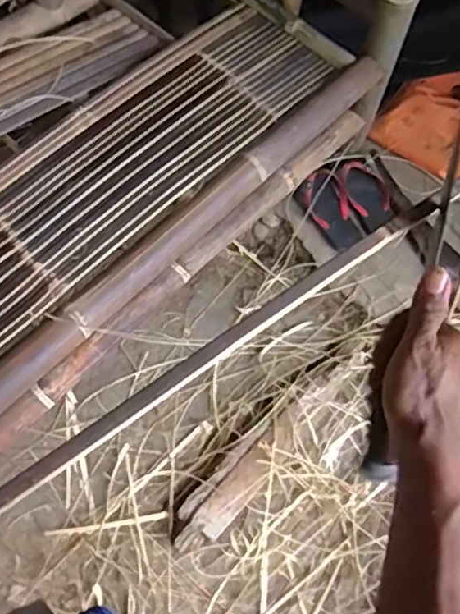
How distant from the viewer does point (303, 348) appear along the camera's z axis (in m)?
1.384

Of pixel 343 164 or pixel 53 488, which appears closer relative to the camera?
pixel 53 488

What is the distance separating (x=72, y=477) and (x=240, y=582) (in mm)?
383

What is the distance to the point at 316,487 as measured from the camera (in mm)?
1264

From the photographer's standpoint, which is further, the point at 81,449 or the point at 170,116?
the point at 170,116

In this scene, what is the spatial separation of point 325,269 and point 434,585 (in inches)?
44.96

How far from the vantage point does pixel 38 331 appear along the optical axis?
1.069 meters

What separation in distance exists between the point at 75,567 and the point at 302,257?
0.808 m

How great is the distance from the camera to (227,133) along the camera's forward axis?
4.009ft

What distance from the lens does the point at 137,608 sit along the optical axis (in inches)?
46.31

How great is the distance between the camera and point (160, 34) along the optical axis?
4.437 ft

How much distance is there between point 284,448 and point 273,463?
37 millimetres

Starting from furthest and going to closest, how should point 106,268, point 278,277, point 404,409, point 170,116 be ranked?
point 278,277 > point 170,116 > point 106,268 > point 404,409

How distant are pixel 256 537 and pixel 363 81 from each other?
930 mm

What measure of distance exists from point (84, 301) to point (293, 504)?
56.8 cm

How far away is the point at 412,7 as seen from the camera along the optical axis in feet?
3.875

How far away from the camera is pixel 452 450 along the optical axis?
41.5 centimetres

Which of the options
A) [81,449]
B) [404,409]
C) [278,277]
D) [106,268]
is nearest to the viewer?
[81,449]

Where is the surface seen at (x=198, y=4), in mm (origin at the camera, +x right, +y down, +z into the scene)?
(-79, -745, 1549)

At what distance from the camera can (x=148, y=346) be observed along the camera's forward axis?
137.2 centimetres

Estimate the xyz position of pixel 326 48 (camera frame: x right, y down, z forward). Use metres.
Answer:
(0.202, -0.539, 1.313)

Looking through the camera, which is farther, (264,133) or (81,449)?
(264,133)

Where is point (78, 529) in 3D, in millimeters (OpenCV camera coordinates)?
(-293, 428, 1236)
